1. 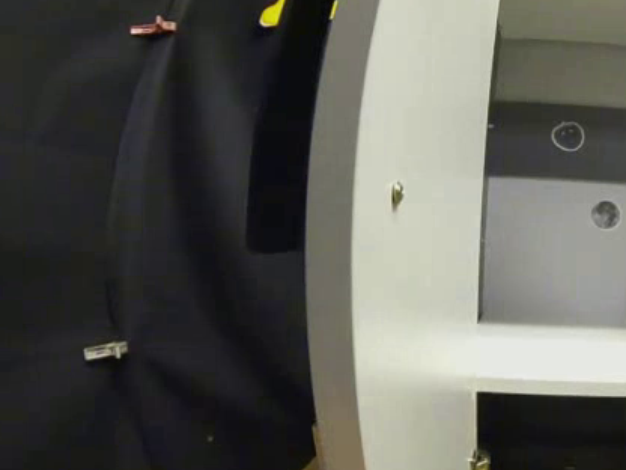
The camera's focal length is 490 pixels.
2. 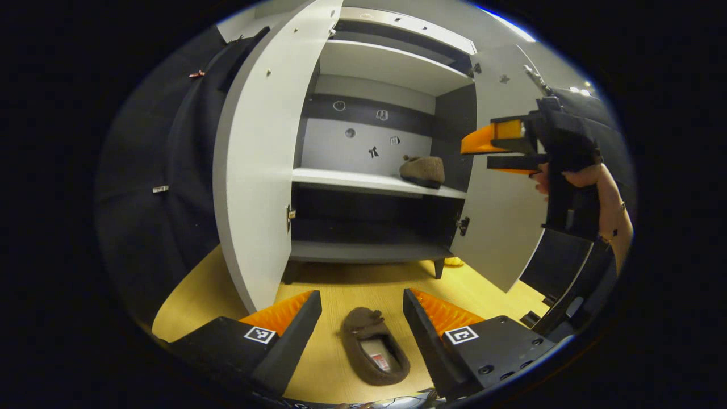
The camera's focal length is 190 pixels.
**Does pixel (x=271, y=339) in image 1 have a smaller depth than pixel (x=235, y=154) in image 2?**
No.

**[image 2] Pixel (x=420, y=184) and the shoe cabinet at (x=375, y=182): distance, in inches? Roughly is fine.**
5

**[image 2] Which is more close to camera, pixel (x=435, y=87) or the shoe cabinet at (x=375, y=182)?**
shoe cabinet at (x=375, y=182)

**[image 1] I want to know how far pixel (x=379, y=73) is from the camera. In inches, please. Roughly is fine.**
6

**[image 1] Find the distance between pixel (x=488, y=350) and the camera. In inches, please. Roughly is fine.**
17

